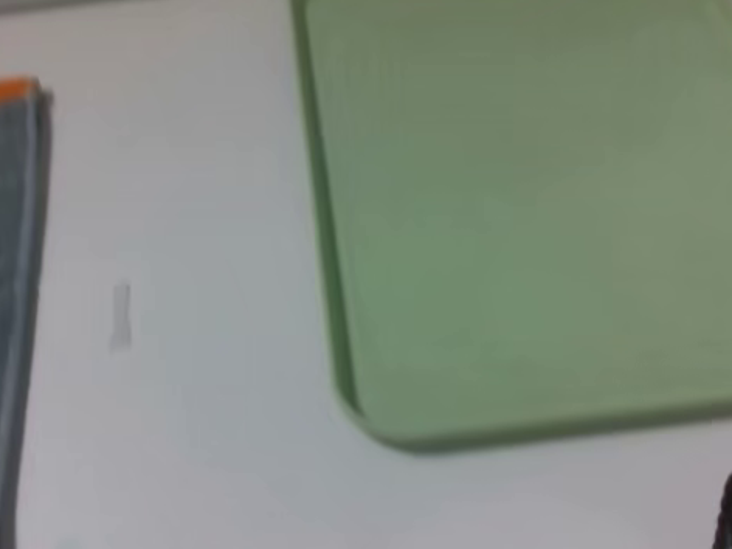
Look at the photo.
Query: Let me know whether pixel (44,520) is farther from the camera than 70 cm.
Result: nope
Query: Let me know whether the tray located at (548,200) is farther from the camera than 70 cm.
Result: nope
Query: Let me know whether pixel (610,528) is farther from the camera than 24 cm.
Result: yep
